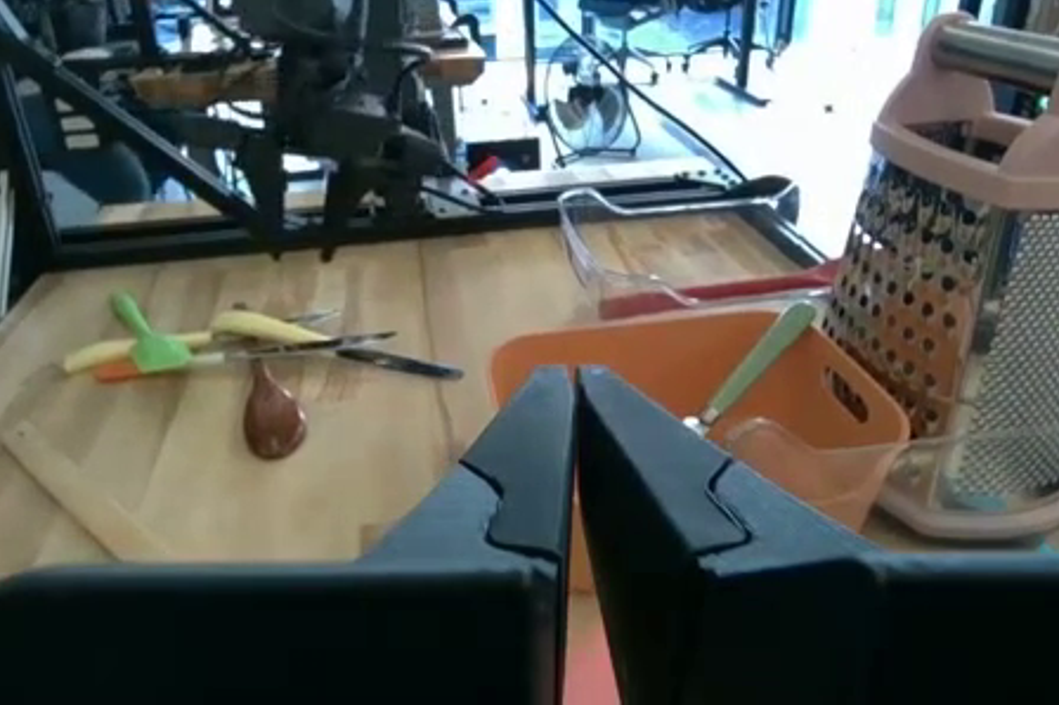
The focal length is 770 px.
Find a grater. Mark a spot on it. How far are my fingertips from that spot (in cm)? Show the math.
Where the fingertips would meet: pixel (588, 409), depth ≈ 10.9 cm
Grater: pixel (970, 294), depth ≈ 36.1 cm
Forward = object depth - fingertip depth = 36.1 - 10.9 = 25.2 cm
Right of the fingertips ≈ 20.5 cm
Down from the fingertips ≈ -1.1 cm
Total distance = √(forward² + right² + down²) = √(25.2² + 20.5² + (-1.1)²) = 32.5 cm
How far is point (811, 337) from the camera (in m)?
0.462
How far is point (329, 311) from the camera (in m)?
0.666
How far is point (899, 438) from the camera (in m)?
0.379
